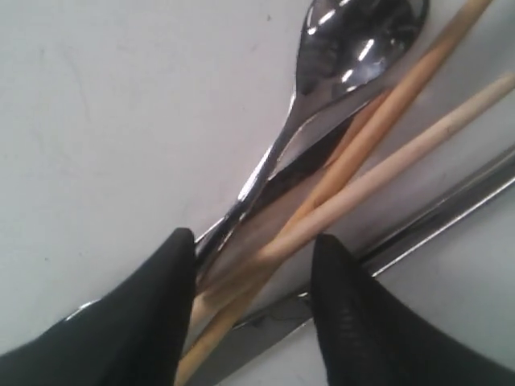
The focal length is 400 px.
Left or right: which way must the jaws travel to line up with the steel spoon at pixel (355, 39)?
Right.
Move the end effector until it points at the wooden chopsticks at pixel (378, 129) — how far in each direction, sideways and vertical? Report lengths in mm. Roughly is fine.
36 millimetres to the right and 45 millimetres up.
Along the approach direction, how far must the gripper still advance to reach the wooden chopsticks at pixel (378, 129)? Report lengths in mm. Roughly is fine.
10 millimetres.
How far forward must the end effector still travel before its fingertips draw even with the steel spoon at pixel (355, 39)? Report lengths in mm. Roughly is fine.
16 millimetres.
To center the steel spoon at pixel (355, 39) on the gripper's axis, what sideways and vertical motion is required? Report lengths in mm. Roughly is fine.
28 millimetres to the right and 69 millimetres up.
